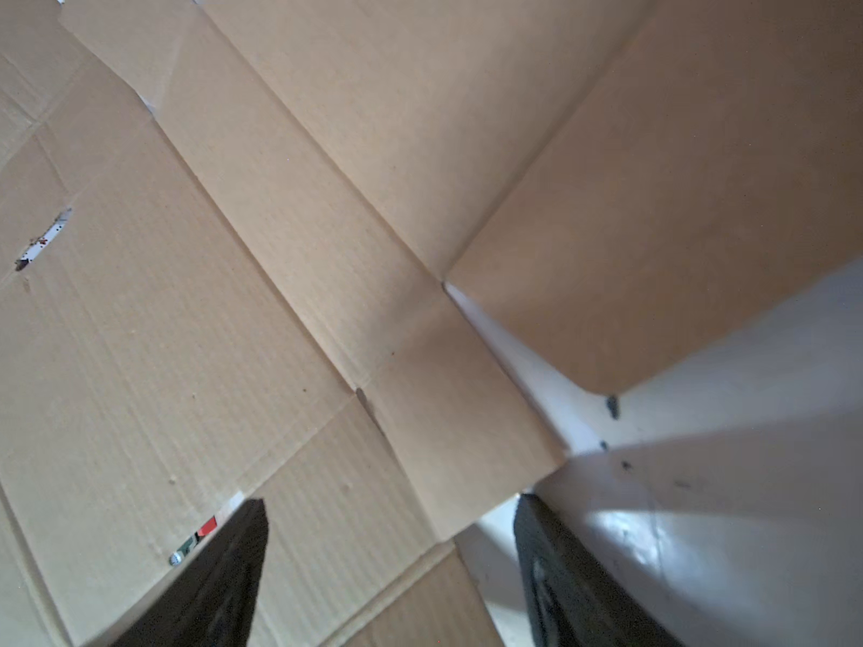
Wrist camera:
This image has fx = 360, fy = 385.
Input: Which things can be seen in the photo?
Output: Brown cardboard, a pale surface with dark specks, two dark gripper fingers and small colourful strips are in view.
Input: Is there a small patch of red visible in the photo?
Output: Yes, there is a small patch of red near the lower left.
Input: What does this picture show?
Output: A close view of creased brown cardboard with cut flaps lying on a pale, shiny surface, with two dark gripper fingers at the bottom edge.
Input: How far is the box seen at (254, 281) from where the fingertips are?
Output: The gap is 93 mm.
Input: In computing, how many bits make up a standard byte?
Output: A standard byte is made up of eight bits.
